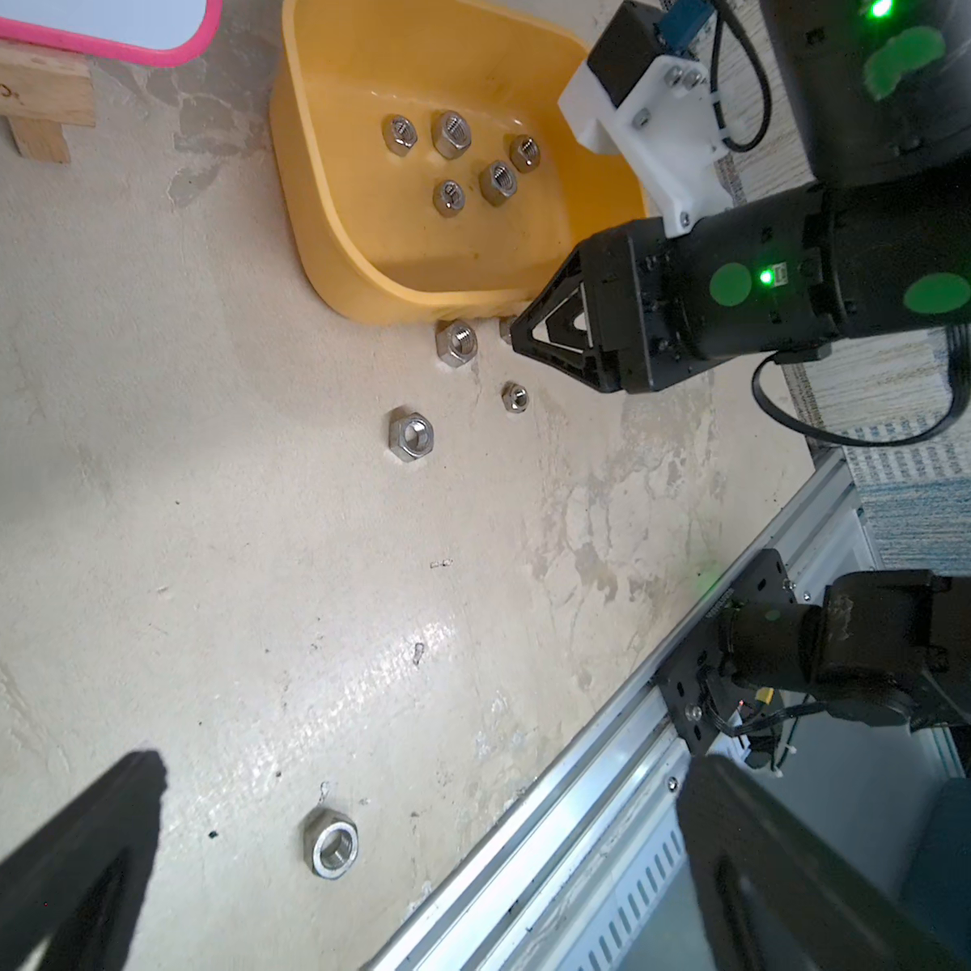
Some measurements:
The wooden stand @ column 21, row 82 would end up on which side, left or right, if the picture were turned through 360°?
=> left
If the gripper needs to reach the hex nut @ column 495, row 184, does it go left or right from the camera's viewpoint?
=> right
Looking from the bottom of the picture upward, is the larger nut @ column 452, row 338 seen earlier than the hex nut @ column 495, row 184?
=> yes
